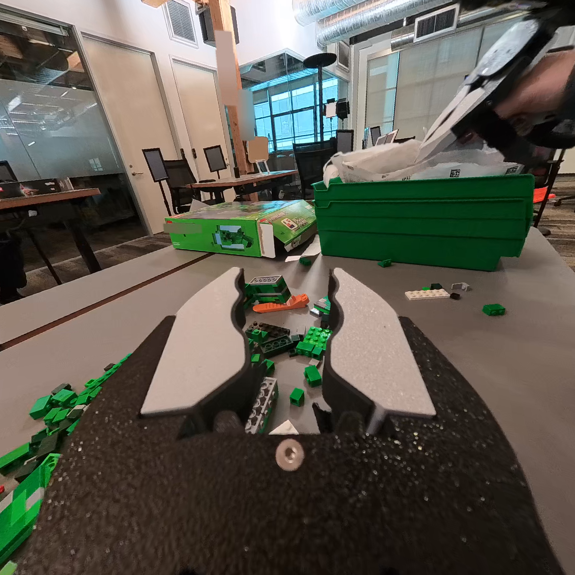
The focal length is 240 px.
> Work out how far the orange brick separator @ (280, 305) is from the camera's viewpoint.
310 mm
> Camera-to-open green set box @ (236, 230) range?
480 mm
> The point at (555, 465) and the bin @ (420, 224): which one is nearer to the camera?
the point at (555, 465)
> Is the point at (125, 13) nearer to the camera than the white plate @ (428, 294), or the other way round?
the white plate @ (428, 294)
